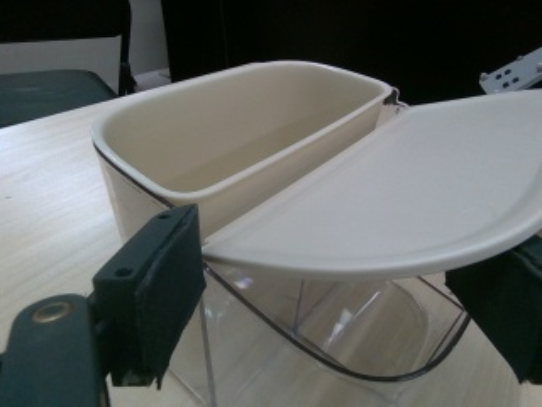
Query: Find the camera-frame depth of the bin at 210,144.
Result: 20.7 centimetres
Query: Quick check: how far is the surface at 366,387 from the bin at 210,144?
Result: 16.5 centimetres
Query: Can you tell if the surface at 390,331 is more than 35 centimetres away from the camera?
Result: No
